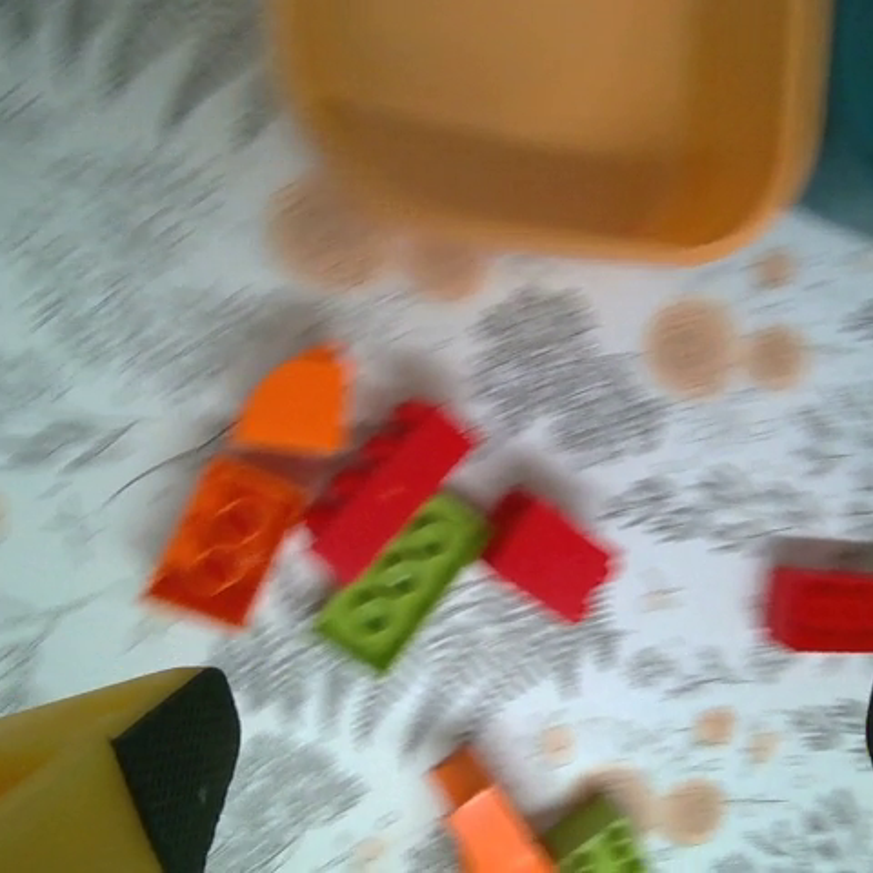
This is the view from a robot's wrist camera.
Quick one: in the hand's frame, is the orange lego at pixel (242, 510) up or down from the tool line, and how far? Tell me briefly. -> It's 5 cm down.
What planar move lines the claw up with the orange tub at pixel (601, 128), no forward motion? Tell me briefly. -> Slide 2 cm to the right and 6 cm up.
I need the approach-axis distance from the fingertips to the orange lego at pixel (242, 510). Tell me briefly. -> Around 12 cm forward.
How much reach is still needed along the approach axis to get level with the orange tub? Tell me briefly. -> About 23 cm along the axis.
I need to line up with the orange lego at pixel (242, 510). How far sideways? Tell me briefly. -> 9 cm to the left or so.
